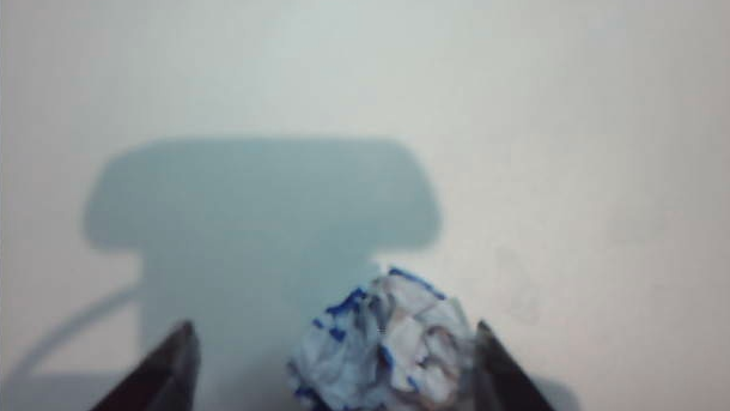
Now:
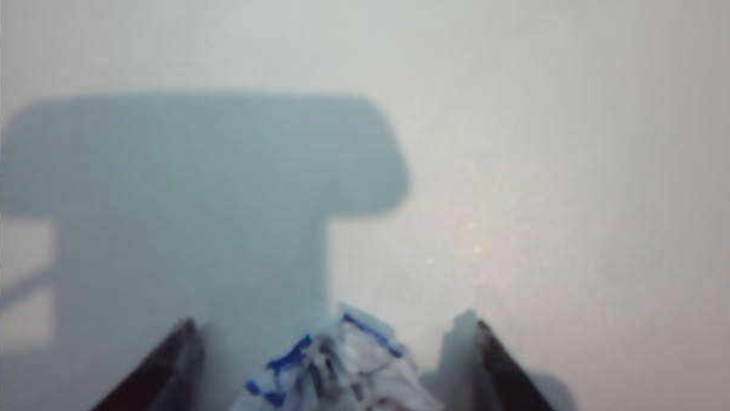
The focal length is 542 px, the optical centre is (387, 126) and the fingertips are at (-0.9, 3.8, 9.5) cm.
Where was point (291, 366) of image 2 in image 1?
[347, 311]
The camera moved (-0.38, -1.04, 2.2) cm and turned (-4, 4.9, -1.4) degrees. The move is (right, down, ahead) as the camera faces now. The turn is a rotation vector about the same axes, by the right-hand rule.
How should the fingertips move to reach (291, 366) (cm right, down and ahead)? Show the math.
Same point in image 1: (347, 311)
Lens distortion: small
With the camera's turn undone = (347, 311) rotated by (4, -4.9, 1.4) degrees = (297, 270)
Disparity in y = 270 - 366 = -96 px
Pixels from centre = 270 - 126 = 144 px
Depth = (focal length × move down - pixels from centre × move ahead) / disparity = (542 × (-1.04) - 144 × 2.2) / (-96) = (-563.68 - 316.8) / (-96) = -880.48 / (-96) = 9.2 cm
Right of the camera = (x - centre x) × depth / focal length = (291 - 387) × 9.2 / 542 = -1.6 cm
Down from the camera = (y - centre y) × depth / focal length = (366 - 126) × 9.2 / 542 = 4.1 cm
Offset = (right, down, depth) - fingertips = (-1.6, 4.1, 9.2) - (-0.9, 3.8, 9.5) = (-0.7, 0.3, -0.3) cm
Between the fingers? yes
